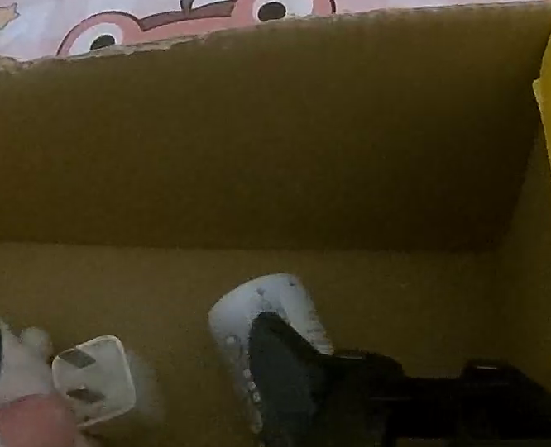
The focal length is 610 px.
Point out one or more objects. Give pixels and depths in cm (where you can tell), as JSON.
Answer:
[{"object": "plush toy", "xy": [27, 435]}, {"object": "white remote", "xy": [267, 306]}, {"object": "white plug adapter", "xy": [98, 377], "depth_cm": 18.4}]

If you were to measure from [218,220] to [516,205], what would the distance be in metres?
0.098

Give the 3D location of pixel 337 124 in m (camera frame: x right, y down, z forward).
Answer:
(0.016, -0.024, 0.154)

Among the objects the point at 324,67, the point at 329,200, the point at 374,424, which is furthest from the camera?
the point at 329,200

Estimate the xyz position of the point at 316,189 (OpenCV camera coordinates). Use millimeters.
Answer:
(12, -10, 185)

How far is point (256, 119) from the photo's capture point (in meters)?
0.155

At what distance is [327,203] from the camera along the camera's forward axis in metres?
0.191

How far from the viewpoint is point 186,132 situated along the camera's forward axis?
0.162m

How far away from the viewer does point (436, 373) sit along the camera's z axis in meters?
0.199

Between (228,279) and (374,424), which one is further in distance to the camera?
(228,279)

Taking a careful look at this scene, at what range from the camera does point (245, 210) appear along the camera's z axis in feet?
0.660

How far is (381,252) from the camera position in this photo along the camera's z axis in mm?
218

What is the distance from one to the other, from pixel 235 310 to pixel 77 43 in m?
0.189

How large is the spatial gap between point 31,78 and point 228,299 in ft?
0.286

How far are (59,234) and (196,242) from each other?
0.057 metres

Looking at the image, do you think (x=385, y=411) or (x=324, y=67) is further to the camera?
(x=324, y=67)

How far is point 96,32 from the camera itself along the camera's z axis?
0.300 metres

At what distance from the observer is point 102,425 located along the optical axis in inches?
7.21
